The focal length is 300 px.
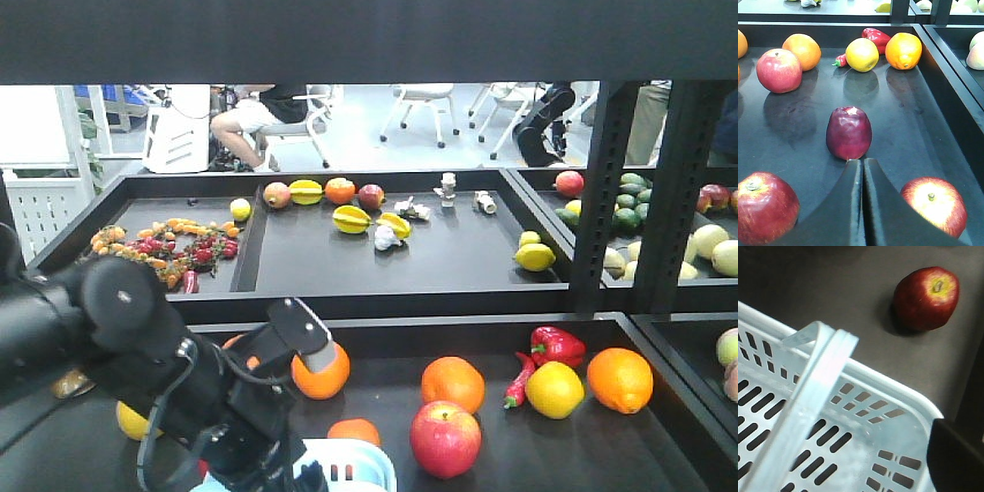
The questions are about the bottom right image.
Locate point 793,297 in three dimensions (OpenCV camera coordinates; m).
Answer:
(-0.093, -0.098, 0.409)

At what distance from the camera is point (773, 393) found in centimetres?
37.0

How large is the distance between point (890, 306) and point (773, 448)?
13.30 inches

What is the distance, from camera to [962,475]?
3.53 inches

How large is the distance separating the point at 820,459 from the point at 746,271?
26.9cm

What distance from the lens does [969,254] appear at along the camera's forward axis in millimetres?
472

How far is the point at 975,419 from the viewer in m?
0.37

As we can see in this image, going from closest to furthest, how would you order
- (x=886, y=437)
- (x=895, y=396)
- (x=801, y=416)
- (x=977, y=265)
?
1. (x=801, y=416)
2. (x=895, y=396)
3. (x=886, y=437)
4. (x=977, y=265)

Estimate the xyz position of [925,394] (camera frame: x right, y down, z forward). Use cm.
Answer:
(8.4, 3.3, 41.6)

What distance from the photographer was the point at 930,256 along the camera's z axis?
464 mm

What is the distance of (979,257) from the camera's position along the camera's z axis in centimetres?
47.1

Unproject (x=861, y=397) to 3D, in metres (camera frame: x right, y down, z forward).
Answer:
(0.000, 0.028, 0.291)

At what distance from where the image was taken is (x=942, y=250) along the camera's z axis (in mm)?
470

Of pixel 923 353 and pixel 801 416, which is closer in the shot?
pixel 801 416

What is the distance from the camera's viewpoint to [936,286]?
0.36m

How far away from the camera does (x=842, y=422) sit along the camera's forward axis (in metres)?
0.38

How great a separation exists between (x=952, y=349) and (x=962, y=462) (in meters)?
0.36

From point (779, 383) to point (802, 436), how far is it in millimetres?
253

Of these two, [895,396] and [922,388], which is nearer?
[895,396]

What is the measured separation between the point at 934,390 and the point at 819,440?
166mm

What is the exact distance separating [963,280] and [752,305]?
304 millimetres

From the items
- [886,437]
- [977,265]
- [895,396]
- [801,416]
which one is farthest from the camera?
[977,265]
